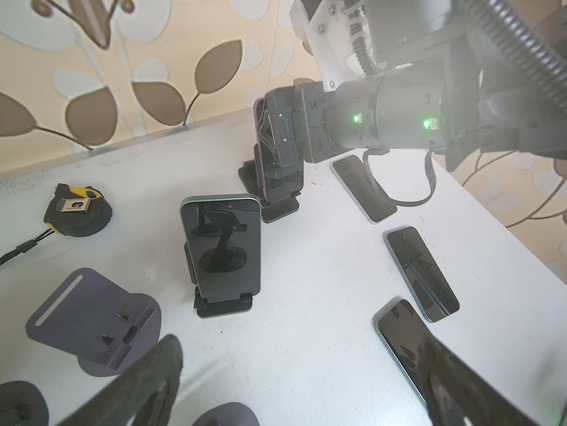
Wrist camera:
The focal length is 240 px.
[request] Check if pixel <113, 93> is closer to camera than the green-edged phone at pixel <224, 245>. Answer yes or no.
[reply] no
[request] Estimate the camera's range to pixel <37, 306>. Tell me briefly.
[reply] The depth is 30.0 cm.
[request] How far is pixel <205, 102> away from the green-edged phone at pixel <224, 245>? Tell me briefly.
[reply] Just about 36.1 cm.
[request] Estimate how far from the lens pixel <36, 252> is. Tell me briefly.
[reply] Roughly 33.0 cm.
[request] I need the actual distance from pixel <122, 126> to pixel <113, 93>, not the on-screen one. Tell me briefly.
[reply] Best guess: 5.8 cm.
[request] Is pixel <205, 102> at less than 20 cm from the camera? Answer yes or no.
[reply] no
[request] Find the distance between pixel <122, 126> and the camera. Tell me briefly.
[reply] Depth: 44.4 cm.
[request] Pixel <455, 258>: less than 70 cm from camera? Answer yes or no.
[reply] yes
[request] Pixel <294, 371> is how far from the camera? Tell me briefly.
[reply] It's about 29.9 cm away.
